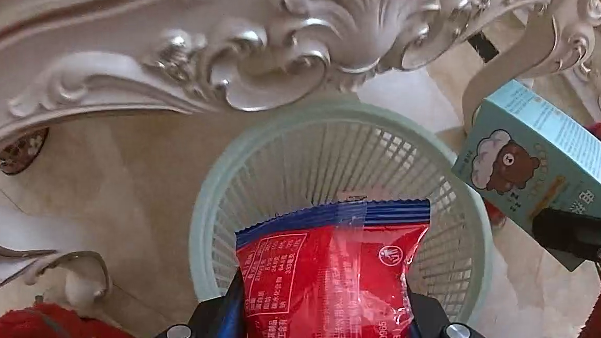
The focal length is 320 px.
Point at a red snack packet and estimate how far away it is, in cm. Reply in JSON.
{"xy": [328, 301], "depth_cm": 8.2}
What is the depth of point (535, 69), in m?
0.356
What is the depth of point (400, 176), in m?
0.322
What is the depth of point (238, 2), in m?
0.128
